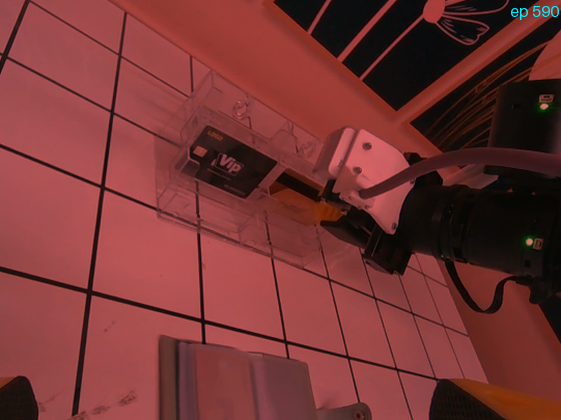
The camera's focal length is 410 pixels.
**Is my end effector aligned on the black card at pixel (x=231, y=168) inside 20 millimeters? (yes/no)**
No.

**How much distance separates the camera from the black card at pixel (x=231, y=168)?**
398 millimeters.

